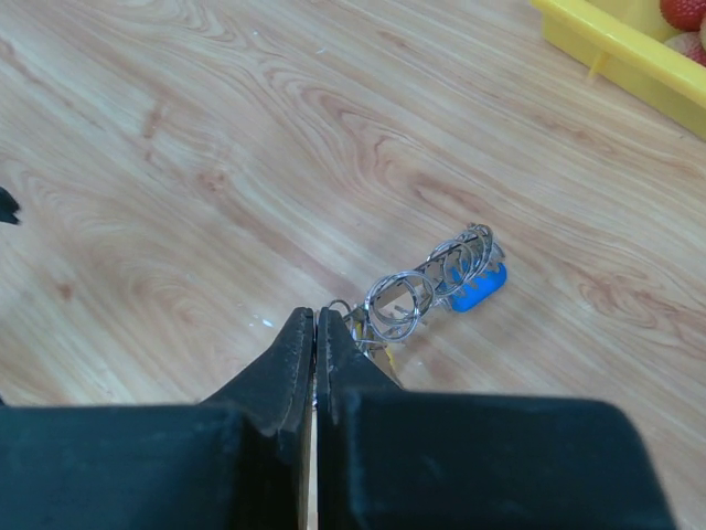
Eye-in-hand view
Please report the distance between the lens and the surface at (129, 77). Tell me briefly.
Estimated at 0.418 metres.

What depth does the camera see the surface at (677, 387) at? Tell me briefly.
It's 0.292 metres away.

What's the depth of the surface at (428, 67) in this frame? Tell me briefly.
Roughly 0.354 metres from the viewpoint.

